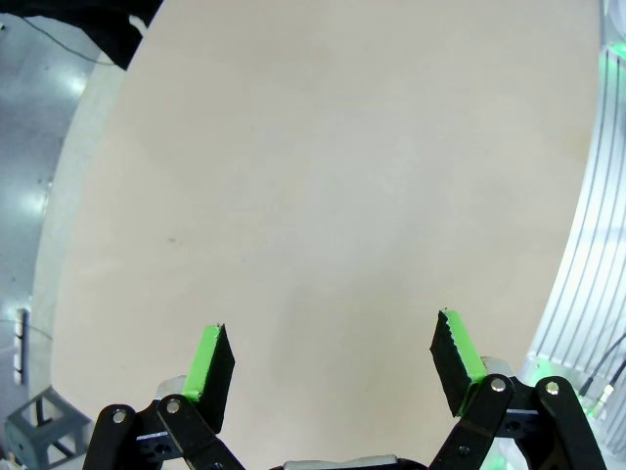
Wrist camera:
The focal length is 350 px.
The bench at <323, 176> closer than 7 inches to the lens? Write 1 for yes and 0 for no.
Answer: 0
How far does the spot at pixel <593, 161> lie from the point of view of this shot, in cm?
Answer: ~46.1 centimetres
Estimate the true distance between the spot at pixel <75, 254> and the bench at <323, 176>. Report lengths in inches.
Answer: ~14.1 inches
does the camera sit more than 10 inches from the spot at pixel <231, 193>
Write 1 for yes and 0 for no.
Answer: 1
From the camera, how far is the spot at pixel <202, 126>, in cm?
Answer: ~39.3 centimetres
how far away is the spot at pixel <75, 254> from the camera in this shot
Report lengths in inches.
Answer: ~16.6 inches
